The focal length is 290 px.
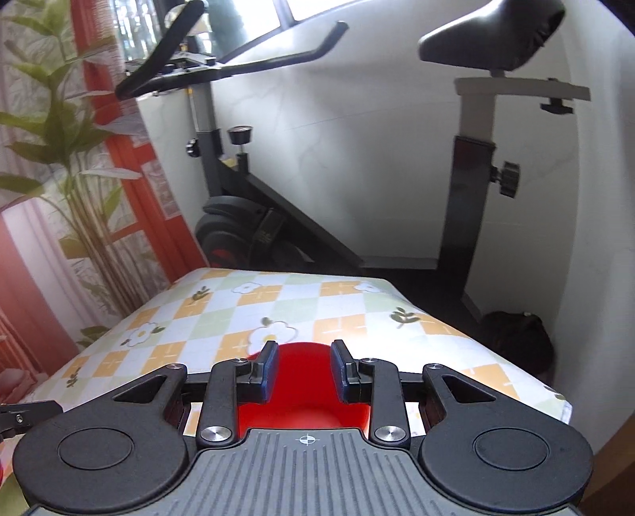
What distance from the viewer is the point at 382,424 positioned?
60 millimetres

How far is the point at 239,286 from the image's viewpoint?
0.443 m

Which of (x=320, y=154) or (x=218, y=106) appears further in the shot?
(x=218, y=106)

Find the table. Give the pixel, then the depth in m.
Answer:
[357,318], 0.304 m

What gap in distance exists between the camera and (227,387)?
77 millimetres

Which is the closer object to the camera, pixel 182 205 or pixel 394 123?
pixel 394 123

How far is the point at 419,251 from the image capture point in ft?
2.603

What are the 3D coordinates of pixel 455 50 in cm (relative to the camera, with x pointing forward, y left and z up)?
(27.4, -20.6, 30.8)

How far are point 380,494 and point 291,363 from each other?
0.173 m

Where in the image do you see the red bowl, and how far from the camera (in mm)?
(302,401), 211 mm

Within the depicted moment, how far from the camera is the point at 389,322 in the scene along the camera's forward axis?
0.283 metres

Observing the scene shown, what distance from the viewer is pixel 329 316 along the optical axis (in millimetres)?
320

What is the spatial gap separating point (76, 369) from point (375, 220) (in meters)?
0.808

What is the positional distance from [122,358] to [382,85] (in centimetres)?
78.5

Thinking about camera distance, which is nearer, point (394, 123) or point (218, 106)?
point (394, 123)

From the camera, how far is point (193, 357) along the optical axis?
318 millimetres

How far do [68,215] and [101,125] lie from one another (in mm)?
213

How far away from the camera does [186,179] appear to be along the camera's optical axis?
3.011 ft

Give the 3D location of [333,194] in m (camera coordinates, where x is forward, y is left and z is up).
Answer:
(0.864, -0.089, 0.246)
